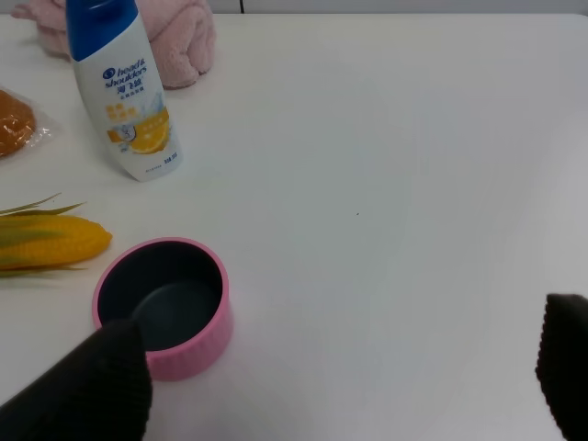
sensor-to-surface at x=228, y=270 distance (cm)	43.4
the surface at x=39, y=308 camera range (cm)	41.8
sensor-to-surface at x=174, y=15 distance (cm)	52.8
